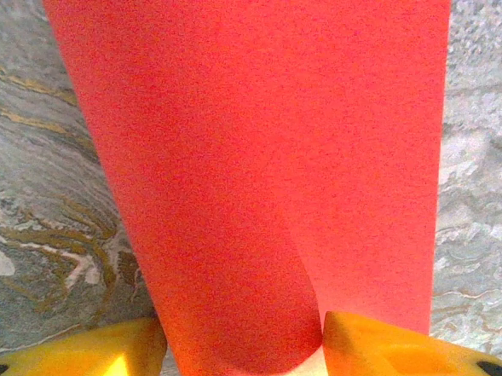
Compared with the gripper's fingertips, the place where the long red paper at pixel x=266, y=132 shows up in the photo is higher.
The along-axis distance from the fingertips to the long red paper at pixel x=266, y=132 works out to 0.9 cm.
